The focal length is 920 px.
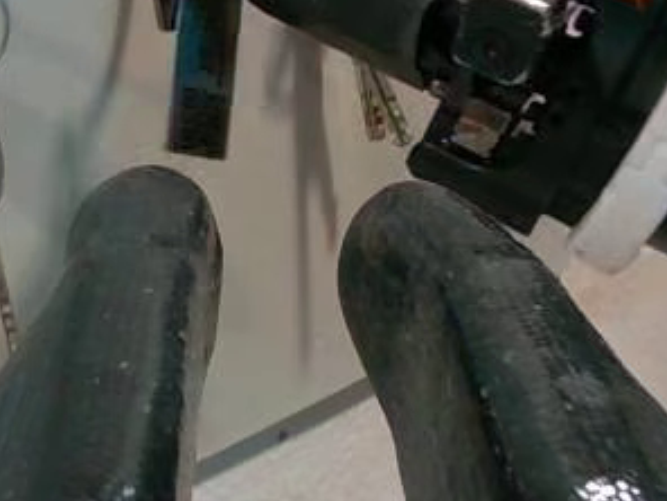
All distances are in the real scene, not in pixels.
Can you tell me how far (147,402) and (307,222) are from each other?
224mm

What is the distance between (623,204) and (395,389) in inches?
3.31

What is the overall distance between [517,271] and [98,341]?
35 mm

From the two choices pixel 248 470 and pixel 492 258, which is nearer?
pixel 492 258

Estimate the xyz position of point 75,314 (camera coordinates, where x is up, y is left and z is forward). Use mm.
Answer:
(-5, 20, 71)

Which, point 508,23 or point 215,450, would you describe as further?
point 215,450

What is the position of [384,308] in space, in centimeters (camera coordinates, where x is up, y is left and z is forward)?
(-0.5, -0.5, 9.2)

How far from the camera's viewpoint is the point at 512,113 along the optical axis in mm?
166

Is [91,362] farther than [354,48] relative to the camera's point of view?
No

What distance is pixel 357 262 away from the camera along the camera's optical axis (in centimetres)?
10.0

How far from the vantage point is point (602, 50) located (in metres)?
0.158

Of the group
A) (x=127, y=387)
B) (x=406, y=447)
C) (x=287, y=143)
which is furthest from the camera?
(x=287, y=143)

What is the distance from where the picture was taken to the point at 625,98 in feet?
0.523

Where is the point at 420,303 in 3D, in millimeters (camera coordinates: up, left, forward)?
(-4, -7, 83)

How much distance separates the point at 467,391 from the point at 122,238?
32 millimetres

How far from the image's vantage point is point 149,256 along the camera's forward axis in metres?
0.078

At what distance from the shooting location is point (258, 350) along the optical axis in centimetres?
28.7

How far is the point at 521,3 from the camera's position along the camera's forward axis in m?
0.149

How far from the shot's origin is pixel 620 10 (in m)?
0.155

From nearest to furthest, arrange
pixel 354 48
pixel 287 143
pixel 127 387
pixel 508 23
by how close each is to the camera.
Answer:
1. pixel 127 387
2. pixel 508 23
3. pixel 354 48
4. pixel 287 143

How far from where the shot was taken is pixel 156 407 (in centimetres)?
6.3

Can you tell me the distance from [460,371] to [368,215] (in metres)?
0.034
